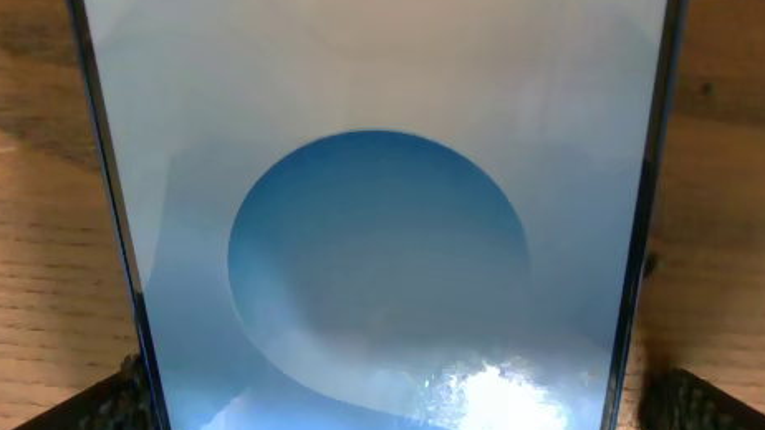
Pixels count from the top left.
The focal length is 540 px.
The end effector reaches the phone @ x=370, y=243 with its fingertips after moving 0.4 centimeters left, 3.3 centimeters up and 0.2 centimeters back.
